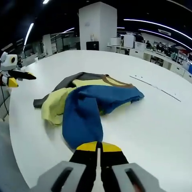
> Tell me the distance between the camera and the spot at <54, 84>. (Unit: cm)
36 centimeters.
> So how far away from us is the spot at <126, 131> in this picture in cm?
17 centimeters.
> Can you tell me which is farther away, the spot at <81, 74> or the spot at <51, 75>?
The spot at <51, 75>.
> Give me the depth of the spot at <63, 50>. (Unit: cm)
482 centimeters.
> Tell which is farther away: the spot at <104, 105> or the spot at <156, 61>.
The spot at <156, 61>.
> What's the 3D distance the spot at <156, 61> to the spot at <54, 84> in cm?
494 centimeters.
